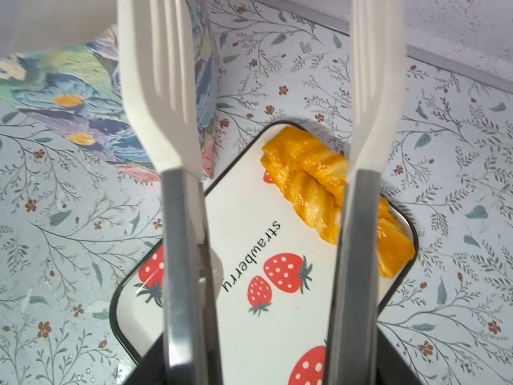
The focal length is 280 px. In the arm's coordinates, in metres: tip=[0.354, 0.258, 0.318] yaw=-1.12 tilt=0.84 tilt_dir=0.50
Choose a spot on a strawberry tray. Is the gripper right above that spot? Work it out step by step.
Strawberry tray: pixel (274, 269)
Spot straight below the gripper: (284, 293)
Offset right in the picture ≈ -0.013 m
Offset up in the picture ≈ 0.028 m
Picture right, in the arm's axes = (cos(yaw), sin(yaw)) = (cos(-1.12), sin(-1.12)) = (0.436, -0.900)
Picture up, in the arm's axes = (-sin(yaw), cos(yaw)) = (0.900, 0.436)
Move = offset right × picture right + offset up × picture up = -0.013 × (0.436, -0.900) + 0.028 × (0.900, 0.436) = (0.020, 0.024) m
New position = tip + move = (0.354, 0.258) + (0.020, 0.024) = (0.374, 0.282) m
Length of the move = √(0.020² + 0.024²) = 0.031 m
Lined up (within 0.02 m)? 0.031 ≥ 0.02, so no
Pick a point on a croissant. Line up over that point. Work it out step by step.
Croissant: pixel (305, 167)
Spot straight below the gripper: (284, 293)
Offset right in the picture ≈ 0.030 m
Offset up in the picture ≈ 0.150 m
Picture right, in the arm's axes = (cos(yaw), sin(yaw)) = (cos(-1.12), sin(-1.12)) = (0.436, -0.900)
Picture up, in the arm's axes = (-sin(yaw), cos(yaw)) = (0.900, 0.436)
Move = offset right × picture right + offset up × picture up = 0.030 × (0.436, -0.900) + 0.150 × (0.900, 0.436) = (0.148, 0.038) m
New position = tip + move = (0.354, 0.258) + (0.148, 0.038) = (0.502, 0.296) m
Length of the move = √(0.148² + 0.038²) = 0.153 m
Lined up before the move (within 0.02 m)? 0.153 ≥ 0.02, so no
